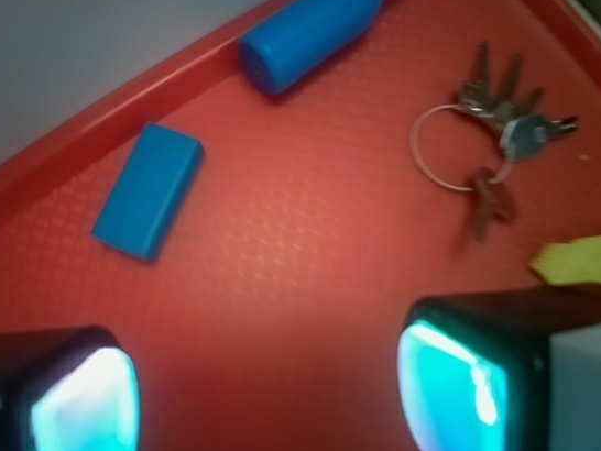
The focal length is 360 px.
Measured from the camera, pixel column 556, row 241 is 19.1 cm away.
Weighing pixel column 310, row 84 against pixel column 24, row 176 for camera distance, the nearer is pixel column 24, row 176.
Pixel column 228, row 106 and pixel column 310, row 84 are 4.6 cm apart.
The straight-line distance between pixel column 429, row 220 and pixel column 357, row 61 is 9.5 cm.
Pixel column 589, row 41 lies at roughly 21.2 cm from the camera.
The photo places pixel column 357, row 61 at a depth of 20.0 cm.
